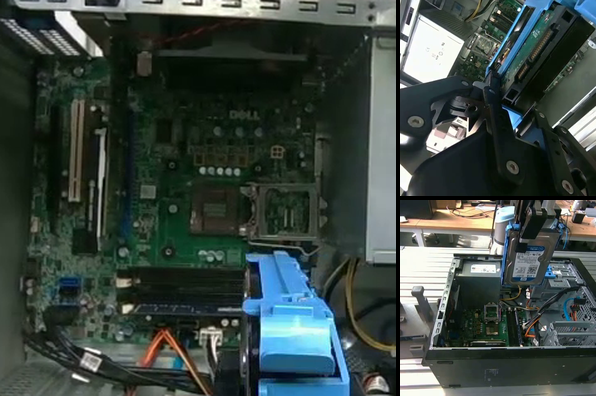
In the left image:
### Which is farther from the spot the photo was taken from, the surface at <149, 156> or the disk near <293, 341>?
the surface at <149, 156>

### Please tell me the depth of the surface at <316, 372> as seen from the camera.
12cm

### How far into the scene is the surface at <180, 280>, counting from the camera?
43cm

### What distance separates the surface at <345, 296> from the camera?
42cm

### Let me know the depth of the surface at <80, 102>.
43cm

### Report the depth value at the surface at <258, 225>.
42cm

